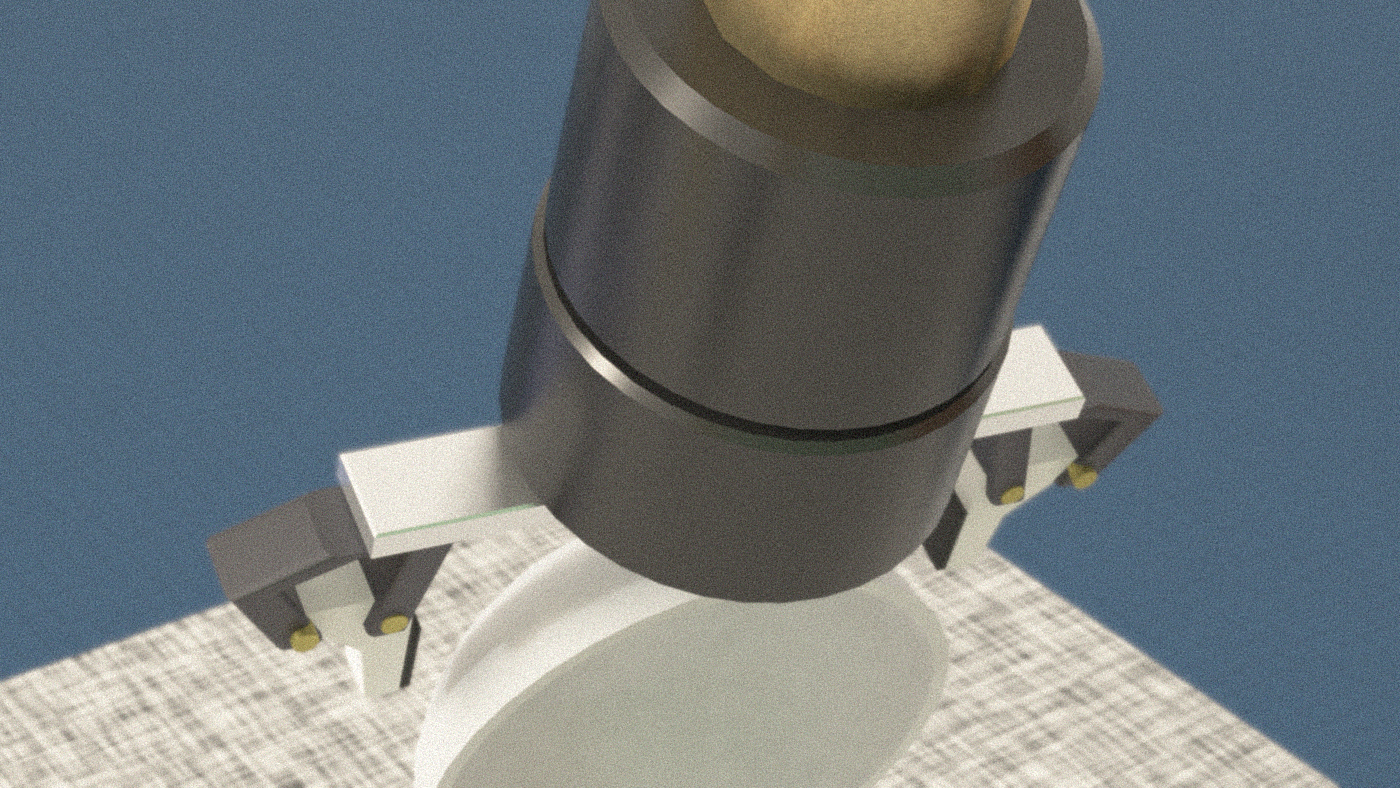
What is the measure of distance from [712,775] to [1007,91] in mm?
202

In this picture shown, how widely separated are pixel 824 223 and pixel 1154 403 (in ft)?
0.468

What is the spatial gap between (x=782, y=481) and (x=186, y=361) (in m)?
2.133

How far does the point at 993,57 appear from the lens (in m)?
0.416

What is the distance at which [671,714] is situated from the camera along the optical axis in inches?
22.82

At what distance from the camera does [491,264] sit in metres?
2.691

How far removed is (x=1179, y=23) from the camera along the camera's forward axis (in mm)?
3183

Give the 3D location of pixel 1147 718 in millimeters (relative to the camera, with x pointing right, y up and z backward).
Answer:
(115, -83, -774)

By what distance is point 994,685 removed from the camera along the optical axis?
0.788 m

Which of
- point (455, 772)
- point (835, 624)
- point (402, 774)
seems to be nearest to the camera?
point (455, 772)

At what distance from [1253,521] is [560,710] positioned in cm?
178.4

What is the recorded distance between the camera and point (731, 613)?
57.0 centimetres

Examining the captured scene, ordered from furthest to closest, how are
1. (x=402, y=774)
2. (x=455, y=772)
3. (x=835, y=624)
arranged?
1. (x=402, y=774)
2. (x=835, y=624)
3. (x=455, y=772)

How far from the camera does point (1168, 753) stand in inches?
29.96

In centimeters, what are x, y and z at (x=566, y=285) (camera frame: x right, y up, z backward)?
(-2.0, 1.6, -44.9)

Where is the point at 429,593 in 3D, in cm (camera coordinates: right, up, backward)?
(-7.4, -5.5, -82.8)

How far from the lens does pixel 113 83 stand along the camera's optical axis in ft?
10.031

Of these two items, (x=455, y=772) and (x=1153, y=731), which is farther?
(x=1153, y=731)

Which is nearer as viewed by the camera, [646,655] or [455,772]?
[455,772]

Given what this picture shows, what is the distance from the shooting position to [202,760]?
2.496 feet

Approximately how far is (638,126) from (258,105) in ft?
8.654

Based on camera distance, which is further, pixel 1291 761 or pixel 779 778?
pixel 1291 761

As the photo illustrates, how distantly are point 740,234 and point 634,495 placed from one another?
59mm
